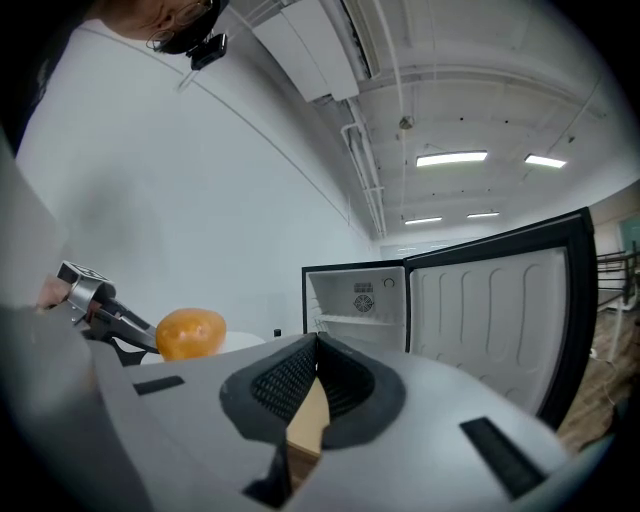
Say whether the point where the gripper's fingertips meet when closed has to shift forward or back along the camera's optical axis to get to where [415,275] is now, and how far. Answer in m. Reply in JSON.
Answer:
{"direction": "forward", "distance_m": 0.236}

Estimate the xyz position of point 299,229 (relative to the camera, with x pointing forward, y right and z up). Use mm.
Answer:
(1120, -153, 207)

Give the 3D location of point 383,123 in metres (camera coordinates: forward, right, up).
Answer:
(1.829, 1.011, 2.122)

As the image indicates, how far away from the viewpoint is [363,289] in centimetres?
67.1

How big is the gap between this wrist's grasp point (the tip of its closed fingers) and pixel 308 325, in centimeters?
51.2

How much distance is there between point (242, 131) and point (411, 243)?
4.992m

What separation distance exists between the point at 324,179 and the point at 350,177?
1.397 m

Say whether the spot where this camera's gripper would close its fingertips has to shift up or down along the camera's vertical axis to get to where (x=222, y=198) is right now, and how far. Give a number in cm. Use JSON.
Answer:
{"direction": "up", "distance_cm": 31.1}

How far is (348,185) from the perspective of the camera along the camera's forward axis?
2.696m

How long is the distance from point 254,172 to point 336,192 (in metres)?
1.470

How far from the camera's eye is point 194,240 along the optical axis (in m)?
0.465

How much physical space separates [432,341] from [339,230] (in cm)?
179.8

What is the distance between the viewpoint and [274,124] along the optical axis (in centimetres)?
89.1

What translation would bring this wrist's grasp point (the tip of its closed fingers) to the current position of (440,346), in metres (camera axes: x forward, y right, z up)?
(0.137, 0.265, -0.139)

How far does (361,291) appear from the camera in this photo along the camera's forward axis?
674 mm

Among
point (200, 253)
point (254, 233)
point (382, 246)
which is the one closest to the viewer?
point (200, 253)

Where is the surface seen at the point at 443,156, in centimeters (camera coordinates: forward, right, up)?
(152.4, 172.9, 140.6)

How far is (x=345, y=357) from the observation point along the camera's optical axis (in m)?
0.077

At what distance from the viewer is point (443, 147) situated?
181.3 centimetres

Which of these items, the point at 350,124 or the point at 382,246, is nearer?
the point at 350,124

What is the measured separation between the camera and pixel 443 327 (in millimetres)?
246

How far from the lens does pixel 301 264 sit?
110.7 cm

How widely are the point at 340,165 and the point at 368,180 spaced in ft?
1.828

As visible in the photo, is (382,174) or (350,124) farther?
(382,174)

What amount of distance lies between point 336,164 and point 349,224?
39.06 inches

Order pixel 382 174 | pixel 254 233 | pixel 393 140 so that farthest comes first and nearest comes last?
pixel 382 174 → pixel 393 140 → pixel 254 233

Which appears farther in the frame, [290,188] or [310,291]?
[290,188]
